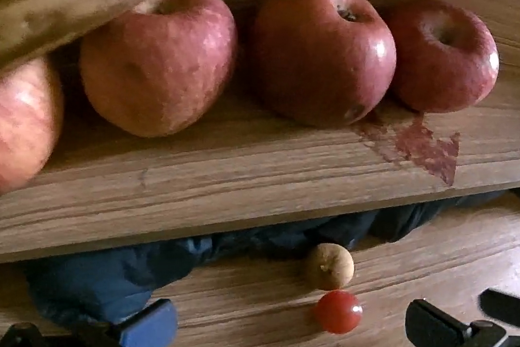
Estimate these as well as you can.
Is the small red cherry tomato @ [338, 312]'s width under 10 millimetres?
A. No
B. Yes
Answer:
A. No
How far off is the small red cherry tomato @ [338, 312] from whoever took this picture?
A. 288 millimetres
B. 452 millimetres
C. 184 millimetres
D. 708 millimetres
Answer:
C. 184 millimetres
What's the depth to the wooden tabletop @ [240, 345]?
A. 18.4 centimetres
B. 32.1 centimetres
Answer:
A. 18.4 centimetres
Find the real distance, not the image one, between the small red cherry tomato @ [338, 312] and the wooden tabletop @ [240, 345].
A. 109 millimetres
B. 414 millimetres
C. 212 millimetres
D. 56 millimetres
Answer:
D. 56 millimetres
